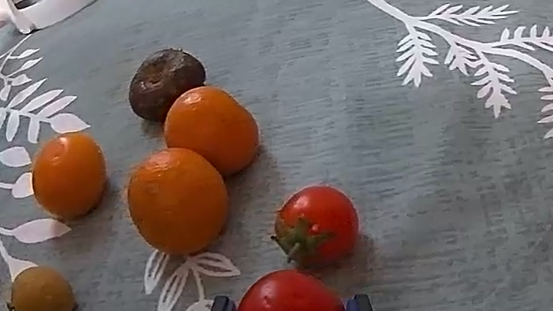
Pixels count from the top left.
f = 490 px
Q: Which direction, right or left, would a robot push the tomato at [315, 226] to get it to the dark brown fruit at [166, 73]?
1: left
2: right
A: 1
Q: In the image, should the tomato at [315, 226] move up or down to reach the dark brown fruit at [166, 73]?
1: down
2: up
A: 2
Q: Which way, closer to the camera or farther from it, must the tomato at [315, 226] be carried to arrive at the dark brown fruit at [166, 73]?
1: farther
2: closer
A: 1
